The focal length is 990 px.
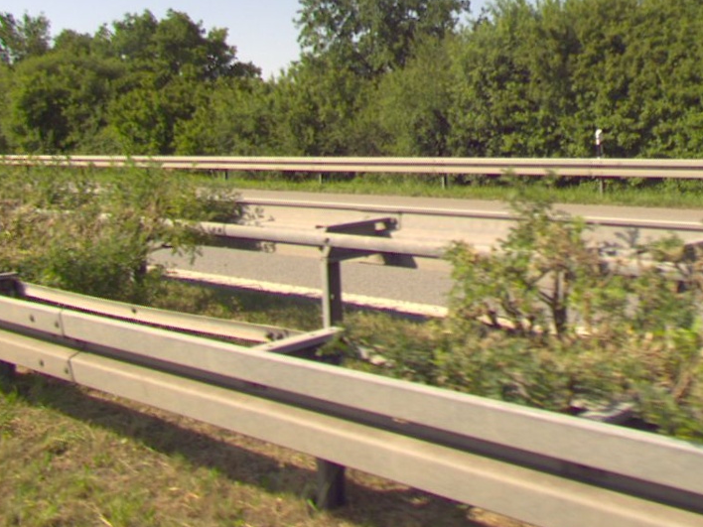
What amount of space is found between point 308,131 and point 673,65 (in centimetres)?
1212

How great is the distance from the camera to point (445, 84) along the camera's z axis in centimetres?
2506

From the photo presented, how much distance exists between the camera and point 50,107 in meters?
40.9

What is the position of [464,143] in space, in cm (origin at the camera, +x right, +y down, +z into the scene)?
(268, -275, 2322)

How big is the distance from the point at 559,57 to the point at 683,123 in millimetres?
3939

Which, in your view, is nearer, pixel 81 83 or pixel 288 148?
pixel 288 148

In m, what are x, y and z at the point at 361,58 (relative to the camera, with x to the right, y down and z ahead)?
(0.50, -9.35, 46.18)

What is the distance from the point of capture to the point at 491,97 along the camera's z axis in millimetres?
22813

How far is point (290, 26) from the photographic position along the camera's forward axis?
4524cm

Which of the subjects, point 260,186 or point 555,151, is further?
point 260,186

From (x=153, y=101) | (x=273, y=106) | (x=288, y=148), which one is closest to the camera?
(x=288, y=148)

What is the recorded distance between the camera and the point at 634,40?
825 inches

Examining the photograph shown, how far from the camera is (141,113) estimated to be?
35.3m

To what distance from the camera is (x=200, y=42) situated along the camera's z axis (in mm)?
76825

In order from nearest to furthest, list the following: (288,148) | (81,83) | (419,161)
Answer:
1. (419,161)
2. (288,148)
3. (81,83)

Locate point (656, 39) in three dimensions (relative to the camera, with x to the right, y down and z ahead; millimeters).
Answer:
(6633, -4684, 20554)

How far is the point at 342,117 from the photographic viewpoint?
2910 cm

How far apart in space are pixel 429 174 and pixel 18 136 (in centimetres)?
2636

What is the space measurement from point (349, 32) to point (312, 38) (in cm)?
173

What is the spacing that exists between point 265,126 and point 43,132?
14.4 meters

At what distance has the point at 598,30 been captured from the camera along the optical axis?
21.8 m

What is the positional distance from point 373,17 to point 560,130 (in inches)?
884
